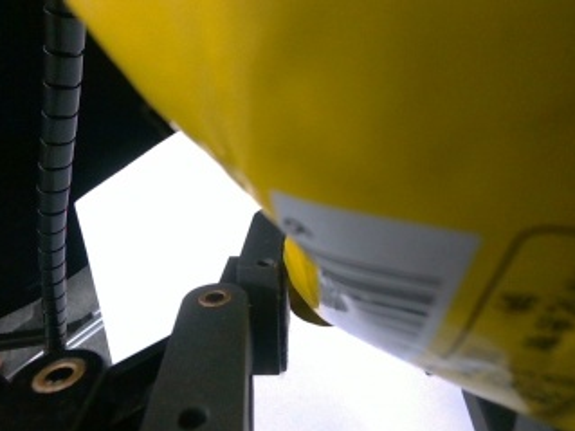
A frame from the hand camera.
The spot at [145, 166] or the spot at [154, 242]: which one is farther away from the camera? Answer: spot at [145, 166]
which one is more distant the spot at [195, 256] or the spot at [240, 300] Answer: spot at [195, 256]
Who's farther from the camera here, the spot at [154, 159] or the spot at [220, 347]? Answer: spot at [154, 159]
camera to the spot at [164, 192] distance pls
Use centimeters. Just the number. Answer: 37.4
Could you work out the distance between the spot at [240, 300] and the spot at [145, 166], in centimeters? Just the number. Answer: 37.5
